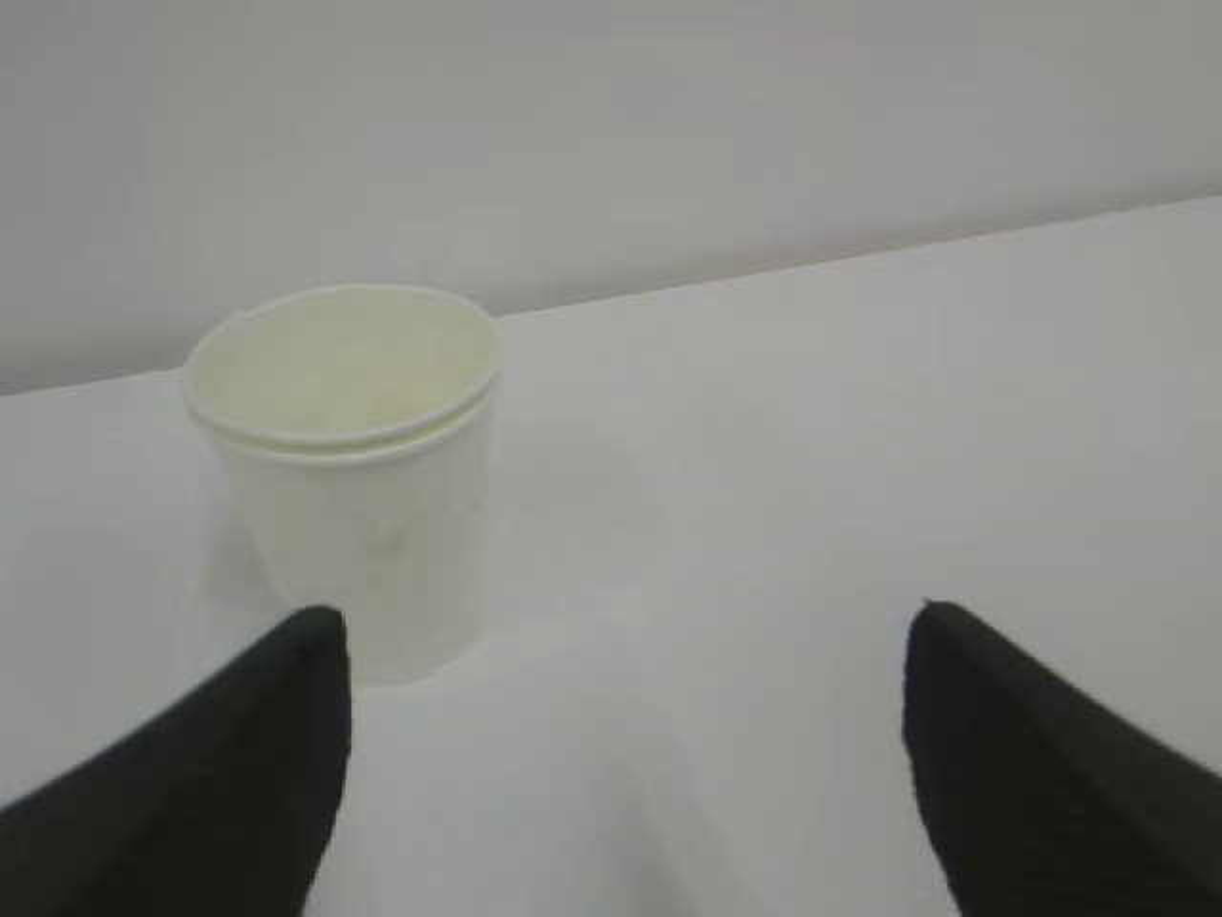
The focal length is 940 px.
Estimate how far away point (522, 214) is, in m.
0.427
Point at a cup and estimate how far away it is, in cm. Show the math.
Pixel: (354, 480)
Endpoints: (230, 478), (485, 490)
Apparent size = √((485 − 230)² + (490 − 478)²) = 255 px
Physical size ≈ 5.8 cm
Depth = focal length × physical size / apparent size = 940 × 5.8 / 255 = 21.4 cm
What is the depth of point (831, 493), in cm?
31.9
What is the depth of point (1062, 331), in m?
0.417
